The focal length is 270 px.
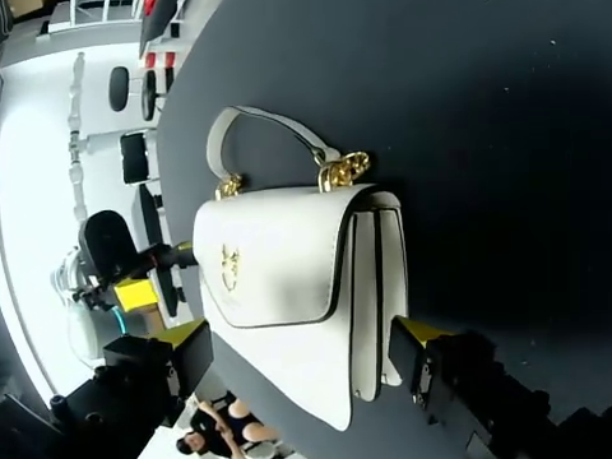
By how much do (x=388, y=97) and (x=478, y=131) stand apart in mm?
53

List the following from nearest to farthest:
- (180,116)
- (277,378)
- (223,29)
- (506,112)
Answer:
(506,112)
(277,378)
(223,29)
(180,116)

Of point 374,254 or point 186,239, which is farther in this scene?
point 186,239

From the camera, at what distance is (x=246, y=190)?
264mm

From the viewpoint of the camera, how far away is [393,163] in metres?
0.135

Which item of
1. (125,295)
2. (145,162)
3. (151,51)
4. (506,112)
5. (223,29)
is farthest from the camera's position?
(145,162)

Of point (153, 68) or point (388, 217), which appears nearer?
point (388, 217)

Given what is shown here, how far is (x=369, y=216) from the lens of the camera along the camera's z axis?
131 mm

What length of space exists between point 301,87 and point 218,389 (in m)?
3.491

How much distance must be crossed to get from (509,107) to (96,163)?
2698 millimetres

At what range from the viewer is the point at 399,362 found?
0.329 ft

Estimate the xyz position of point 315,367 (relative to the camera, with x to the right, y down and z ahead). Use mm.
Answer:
(5, 75, 133)

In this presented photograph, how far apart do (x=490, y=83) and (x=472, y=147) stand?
3.1 cm

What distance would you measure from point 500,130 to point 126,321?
20.83 inches

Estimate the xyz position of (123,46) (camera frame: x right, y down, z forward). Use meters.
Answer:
(-2.181, -2.175, 2.110)

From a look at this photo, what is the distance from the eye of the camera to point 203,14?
6.154 feet

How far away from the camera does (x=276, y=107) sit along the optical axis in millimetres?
200

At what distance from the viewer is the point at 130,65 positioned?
7.511 feet

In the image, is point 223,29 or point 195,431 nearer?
point 223,29

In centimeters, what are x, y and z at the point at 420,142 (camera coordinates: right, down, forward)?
(5.7, -4.3, 12.0)

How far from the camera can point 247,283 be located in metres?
0.158

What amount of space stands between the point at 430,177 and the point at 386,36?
0.266ft

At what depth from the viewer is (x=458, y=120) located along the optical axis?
10.2 cm
